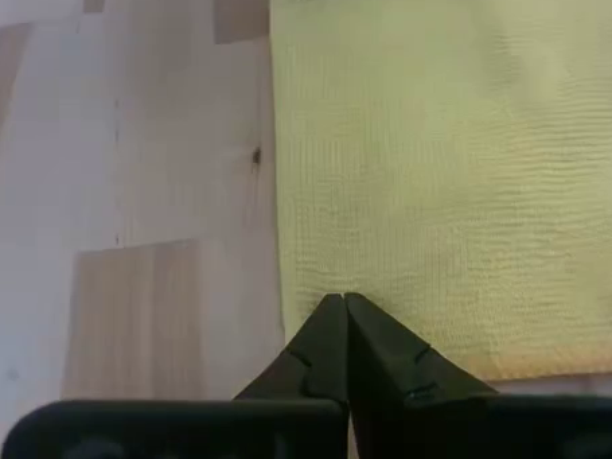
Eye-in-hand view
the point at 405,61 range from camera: 13.6 centimeters
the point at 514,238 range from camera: 11.2 centimeters
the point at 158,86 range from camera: 14.7 centimeters
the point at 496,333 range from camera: 10.4 centimeters
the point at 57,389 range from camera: 11.2 centimeters
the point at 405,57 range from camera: 13.6 centimeters
